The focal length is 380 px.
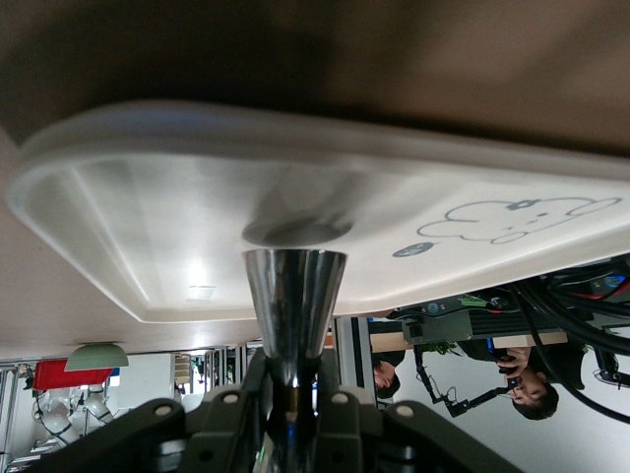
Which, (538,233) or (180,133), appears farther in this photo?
(538,233)

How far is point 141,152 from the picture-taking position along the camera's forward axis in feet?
0.22

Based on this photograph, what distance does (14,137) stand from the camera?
7.7 cm

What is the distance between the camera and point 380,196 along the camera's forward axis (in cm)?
11.3

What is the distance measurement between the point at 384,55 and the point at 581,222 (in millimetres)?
145

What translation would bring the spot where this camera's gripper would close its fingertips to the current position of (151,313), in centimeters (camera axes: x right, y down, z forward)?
(-11.8, -0.6, 12.8)

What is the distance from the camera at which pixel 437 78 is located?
70 millimetres

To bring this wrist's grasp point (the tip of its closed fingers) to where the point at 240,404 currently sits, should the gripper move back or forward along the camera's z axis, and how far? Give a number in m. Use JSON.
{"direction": "back", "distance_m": 0.049}

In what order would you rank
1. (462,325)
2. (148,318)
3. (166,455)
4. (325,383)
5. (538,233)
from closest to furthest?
(166,455)
(325,383)
(538,233)
(148,318)
(462,325)

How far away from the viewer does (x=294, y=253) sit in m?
0.13

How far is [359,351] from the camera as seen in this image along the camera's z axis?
1.605 ft

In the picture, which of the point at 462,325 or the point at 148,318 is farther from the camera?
the point at 462,325

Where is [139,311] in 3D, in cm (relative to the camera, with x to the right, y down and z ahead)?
(-11.9, 4.7, 25.3)

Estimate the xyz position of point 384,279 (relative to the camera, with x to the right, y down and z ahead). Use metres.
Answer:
(0.046, 0.027, 0.265)

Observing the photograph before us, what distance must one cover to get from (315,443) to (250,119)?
7.5 centimetres

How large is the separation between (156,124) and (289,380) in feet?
0.32

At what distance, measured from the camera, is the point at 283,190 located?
0.333 ft

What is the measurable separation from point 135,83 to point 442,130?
64mm

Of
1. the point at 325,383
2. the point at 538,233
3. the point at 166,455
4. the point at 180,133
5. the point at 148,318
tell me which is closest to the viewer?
the point at 180,133

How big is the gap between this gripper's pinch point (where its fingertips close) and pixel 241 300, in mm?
135

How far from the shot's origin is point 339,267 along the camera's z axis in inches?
5.39

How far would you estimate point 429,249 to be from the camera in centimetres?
18.8

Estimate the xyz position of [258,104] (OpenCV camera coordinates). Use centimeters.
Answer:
(-1.2, -2.6, 7.3)

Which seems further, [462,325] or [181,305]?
[462,325]

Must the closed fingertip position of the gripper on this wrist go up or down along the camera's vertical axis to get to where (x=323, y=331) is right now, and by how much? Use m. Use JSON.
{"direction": "up", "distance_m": 0.029}

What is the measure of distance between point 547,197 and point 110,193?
0.13m

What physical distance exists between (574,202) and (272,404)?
0.13 meters
